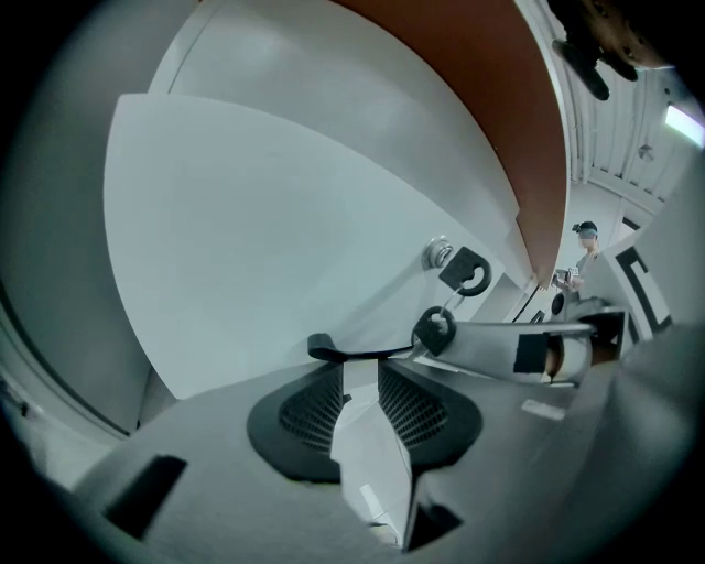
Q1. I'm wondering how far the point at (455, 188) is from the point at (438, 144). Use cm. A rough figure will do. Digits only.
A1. 3

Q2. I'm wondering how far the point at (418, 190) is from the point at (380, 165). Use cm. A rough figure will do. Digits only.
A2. 3

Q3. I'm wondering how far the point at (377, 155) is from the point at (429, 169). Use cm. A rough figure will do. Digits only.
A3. 4

